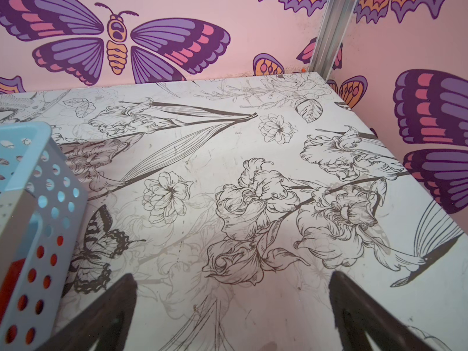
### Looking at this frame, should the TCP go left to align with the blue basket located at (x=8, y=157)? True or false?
True

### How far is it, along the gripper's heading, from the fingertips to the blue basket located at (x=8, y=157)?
~9.0 centimetres

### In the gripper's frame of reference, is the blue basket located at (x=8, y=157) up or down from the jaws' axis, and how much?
2.4 centimetres up

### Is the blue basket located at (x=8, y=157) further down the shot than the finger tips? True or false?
False

